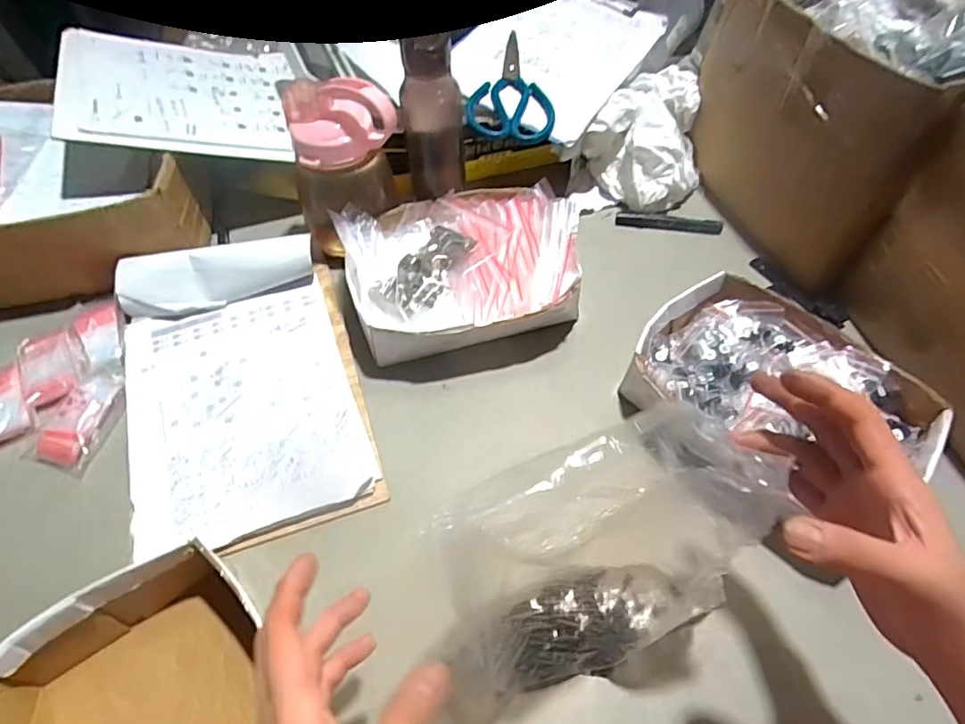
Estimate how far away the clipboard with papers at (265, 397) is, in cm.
54.7
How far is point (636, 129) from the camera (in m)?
0.685
